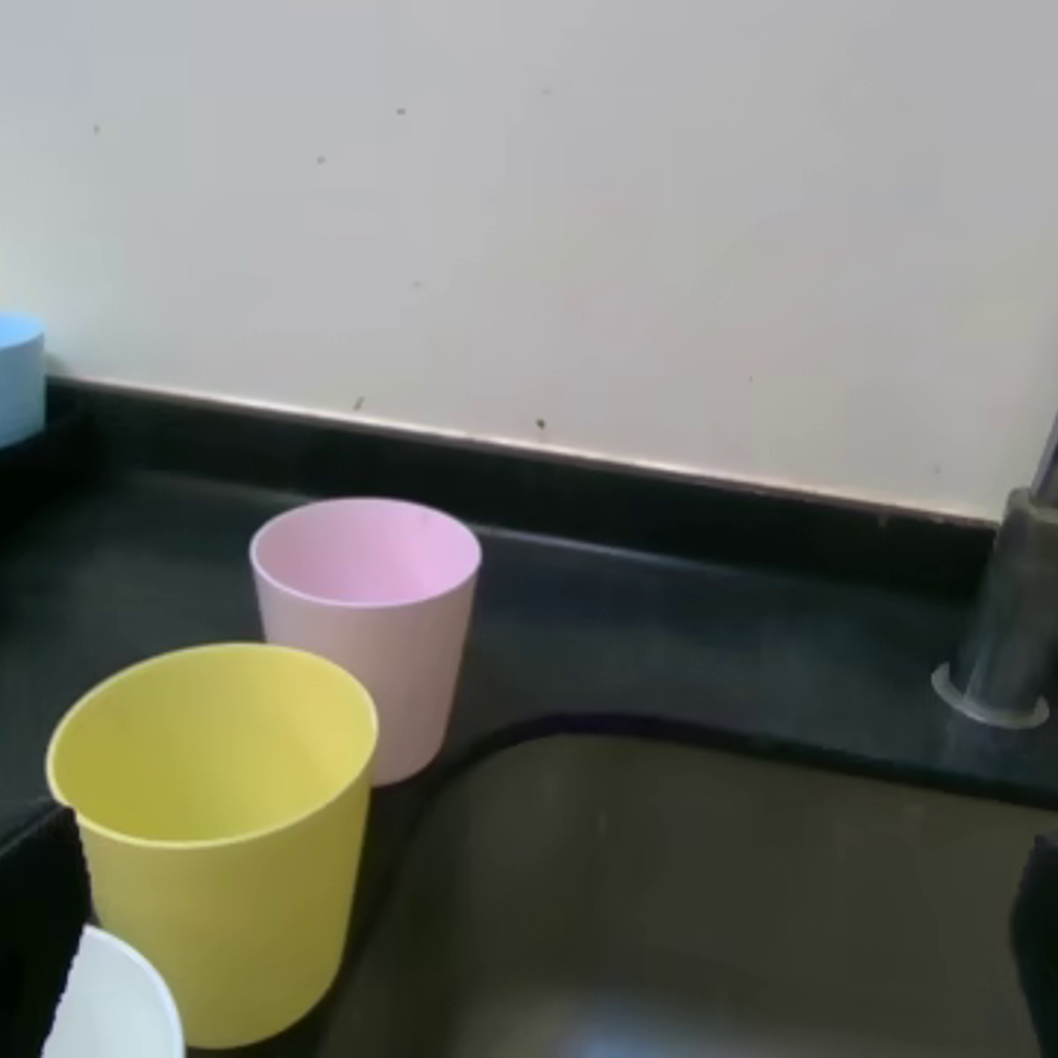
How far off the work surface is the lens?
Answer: 23.6cm.
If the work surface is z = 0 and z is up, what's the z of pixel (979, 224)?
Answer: 18.3cm.
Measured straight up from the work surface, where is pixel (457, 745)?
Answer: 0.0cm.
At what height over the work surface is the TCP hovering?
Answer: 16.4cm.
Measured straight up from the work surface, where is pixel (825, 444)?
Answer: 6.8cm.
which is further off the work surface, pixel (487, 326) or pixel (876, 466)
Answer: Pixel (487, 326).
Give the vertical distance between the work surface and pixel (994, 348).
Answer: 12.8cm.
